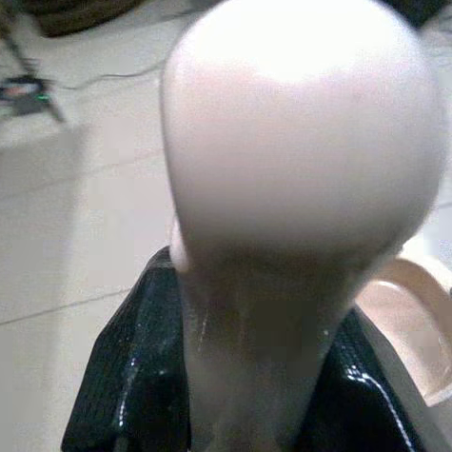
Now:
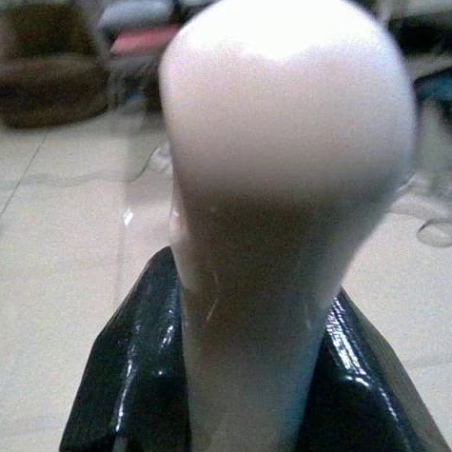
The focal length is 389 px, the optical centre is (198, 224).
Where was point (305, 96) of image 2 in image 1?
moved
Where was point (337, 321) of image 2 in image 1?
on the gripper
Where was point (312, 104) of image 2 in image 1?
moved
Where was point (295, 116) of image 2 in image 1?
moved
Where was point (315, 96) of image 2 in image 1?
moved
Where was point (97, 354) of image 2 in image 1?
on the gripper
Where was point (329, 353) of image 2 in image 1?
on the gripper
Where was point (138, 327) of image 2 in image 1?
on the gripper
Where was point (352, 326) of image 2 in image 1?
on the gripper
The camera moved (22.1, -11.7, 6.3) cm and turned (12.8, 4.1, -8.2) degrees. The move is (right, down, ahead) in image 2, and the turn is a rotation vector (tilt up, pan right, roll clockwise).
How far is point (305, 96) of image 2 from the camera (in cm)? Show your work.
Same point in image 1: it moved, so can't triangulate
Depth ≈ 5.2 cm
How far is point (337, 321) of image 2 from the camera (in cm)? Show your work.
Same point in image 1: it moves with the camera, so can't triangulate
Depth ≈ 6.3 cm
